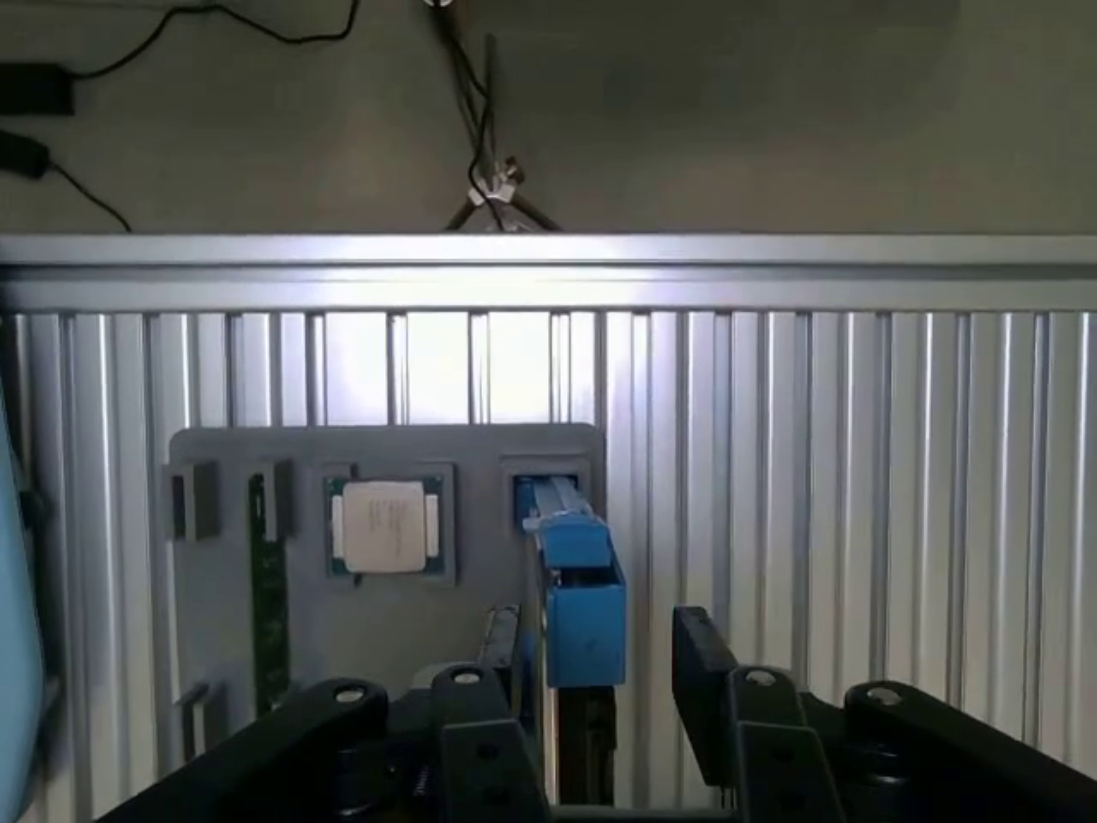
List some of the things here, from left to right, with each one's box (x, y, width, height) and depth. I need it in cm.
- gray plastic tray: [165, 424, 440, 320]; 32.5 cm
- green ram stick: [249, 475, 41, 242]; 30.6 cm
- light blue object: [516, 477, 111, 211]; 17.3 cm
- blue plastic connector: [523, 477, 91, 92]; 16.9 cm
- blue plastic connector: [545, 557, 82, 131]; 17.1 cm

